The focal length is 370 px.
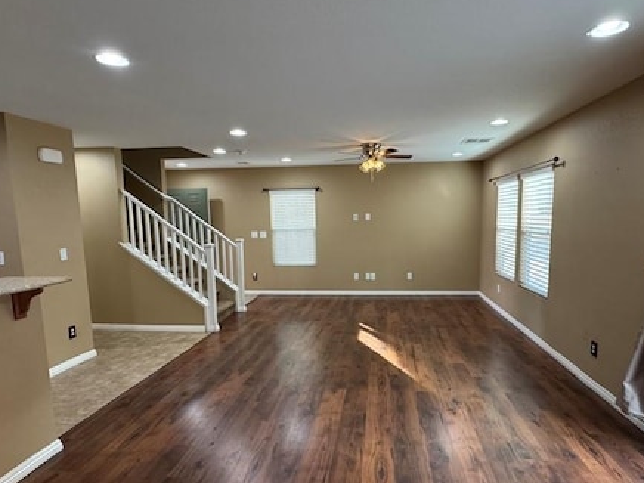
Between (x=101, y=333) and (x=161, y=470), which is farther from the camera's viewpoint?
(x=101, y=333)

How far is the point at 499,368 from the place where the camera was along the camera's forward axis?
136 inches

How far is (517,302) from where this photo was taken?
4.78 metres

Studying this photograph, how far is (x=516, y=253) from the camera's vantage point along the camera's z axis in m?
4.86

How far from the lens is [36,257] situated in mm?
3630

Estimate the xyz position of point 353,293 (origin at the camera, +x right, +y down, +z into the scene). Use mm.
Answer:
(642, 1021, 7126)

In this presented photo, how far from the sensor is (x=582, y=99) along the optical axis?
9.98 feet

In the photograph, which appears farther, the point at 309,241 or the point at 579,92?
the point at 309,241

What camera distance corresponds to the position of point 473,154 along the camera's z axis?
5.87 metres

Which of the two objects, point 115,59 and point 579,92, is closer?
point 115,59

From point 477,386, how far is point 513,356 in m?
0.92

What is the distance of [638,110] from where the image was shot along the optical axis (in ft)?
8.30

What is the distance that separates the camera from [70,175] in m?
4.06

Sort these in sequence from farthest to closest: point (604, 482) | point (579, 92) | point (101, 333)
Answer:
point (101, 333)
point (579, 92)
point (604, 482)

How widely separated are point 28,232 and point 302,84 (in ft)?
9.27

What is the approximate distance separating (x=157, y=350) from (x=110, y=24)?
11.3 feet

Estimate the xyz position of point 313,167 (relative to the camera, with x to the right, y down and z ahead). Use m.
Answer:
(-0.12, -1.35, 7.07)

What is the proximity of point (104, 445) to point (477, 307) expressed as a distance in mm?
5237

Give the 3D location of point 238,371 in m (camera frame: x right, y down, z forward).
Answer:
(-0.80, 1.29, 3.65)

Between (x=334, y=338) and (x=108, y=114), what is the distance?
3.26 meters

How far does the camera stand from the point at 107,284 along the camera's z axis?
5130mm

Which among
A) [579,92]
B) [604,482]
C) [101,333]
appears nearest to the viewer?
[604,482]

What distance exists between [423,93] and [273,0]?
5.10ft
